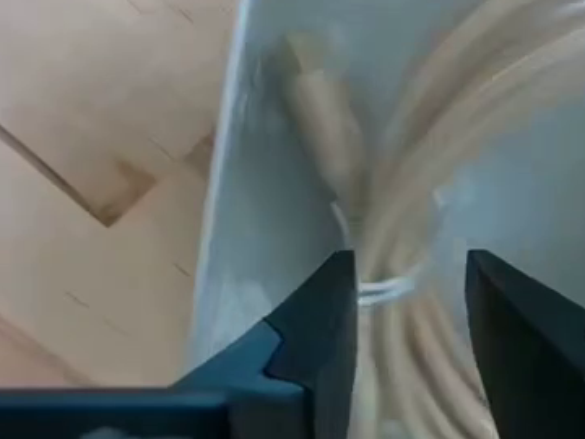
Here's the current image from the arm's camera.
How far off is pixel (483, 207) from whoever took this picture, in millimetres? The estimated depth of pixel (483, 207) from the camera is 148 mm.
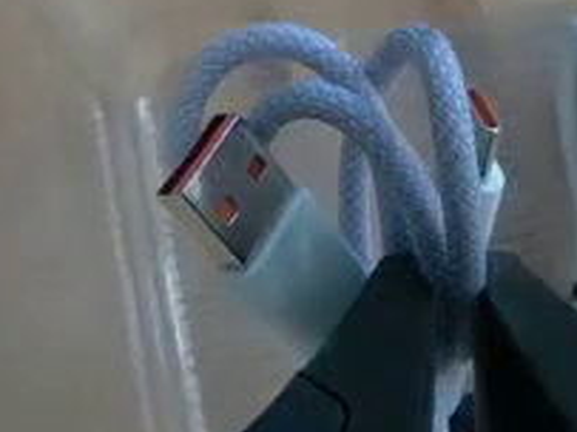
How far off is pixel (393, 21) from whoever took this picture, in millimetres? The estimated depth of pixel (393, 21) from the camera is 194 mm.
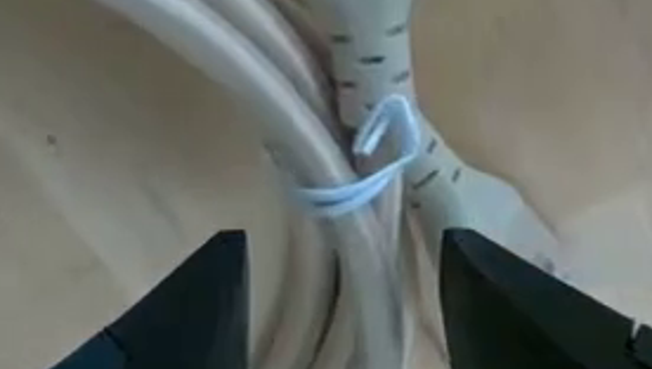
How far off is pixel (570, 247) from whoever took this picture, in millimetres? The estimated depth of pixel (570, 247) from the camera is 131 mm.
